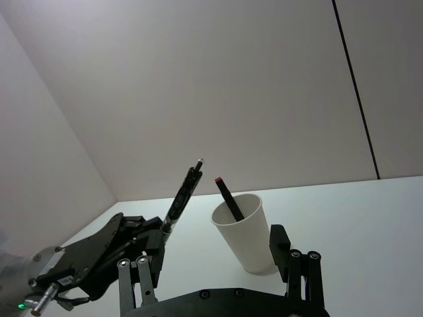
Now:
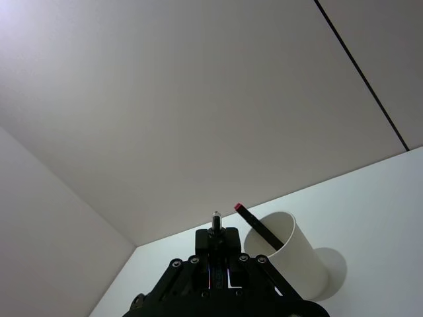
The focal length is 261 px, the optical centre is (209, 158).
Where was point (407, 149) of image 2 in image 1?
[378, 177]
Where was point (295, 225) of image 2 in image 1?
[260, 206]
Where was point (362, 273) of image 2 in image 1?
hidden
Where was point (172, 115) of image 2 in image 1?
[185, 87]
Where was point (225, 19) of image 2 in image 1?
[257, 15]
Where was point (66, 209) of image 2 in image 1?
[63, 146]
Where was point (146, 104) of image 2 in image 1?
[165, 70]
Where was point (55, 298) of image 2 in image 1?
[32, 221]
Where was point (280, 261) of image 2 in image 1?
[235, 230]
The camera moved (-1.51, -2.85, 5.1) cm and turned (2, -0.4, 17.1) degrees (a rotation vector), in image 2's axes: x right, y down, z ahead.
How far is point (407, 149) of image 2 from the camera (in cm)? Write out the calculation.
Match in image 1: (378, 177)
Lens distortion: small
With the camera's turn undone = (378, 177) rotated by (-2, 0.4, -17.1) degrees = (380, 135)
Shift in x = 380 - 407 = -27 px
Pixels from centre = 380 - 209 = 171 px
Depth = (focal length × move right - pixels from centre × move ahead) / shift = (261 × (-1.51) - 171 × 5.1) / (-27) = (-394.11 - 872.1) / (-27) = -1266.21 / (-27) = 46.9 cm
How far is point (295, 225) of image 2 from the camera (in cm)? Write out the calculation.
Match in image 1: (260, 206)
Lens distortion: small
With the camera's turn undone = (260, 206) rotated by (-2, 0.4, -17.1) degrees = (275, 198)
Shift in y = 198 - 225 = -27 px
Pixels from centre = 198 - 158 = 40 px
Depth = (focal length × move down - pixels from centre × move ahead) / shift = (261 × (-2.85) - 40 × 5.1) / (-27) = (-743.85 - 204) / (-27) = -947.85 / (-27) = 35.1 cm
